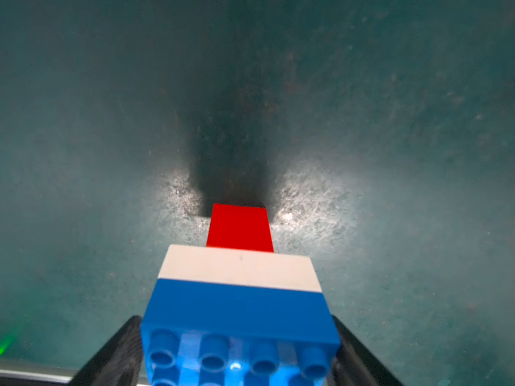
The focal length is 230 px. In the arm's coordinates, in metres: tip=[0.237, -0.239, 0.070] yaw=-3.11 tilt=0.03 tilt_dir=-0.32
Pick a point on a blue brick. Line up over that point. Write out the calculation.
Blue brick: at (239, 314)
Going straight down, the gripper lands at: (232, 334)
Gap right in the picture ~ 0.003 m
Gap up in the picture ~ 0.023 m
Picture right, in the arm's axes = (cos(yaw), sin(yaw)) = (cos(-3.11), sin(-3.11)) = (-1.000, -0.032)
Picture up, in the arm's axes = (-sin(yaw), cos(yaw)) = (0.032, -1.000)
Move = gap right * picture right + gap up * picture up = 0.003 * (-1.000, -0.032) + 0.023 * (0.032, -1.000) = (-0.002, -0.023) m
New position = tip + move = (0.237, -0.239) + (-0.002, -0.023) = (0.235, -0.262) m
Distance to move = sqrt((-0.002)**2 + (-0.023)**2) = 0.023 m
Already lined up (within 0.02 m)? 0.023 >= 0.02, so no
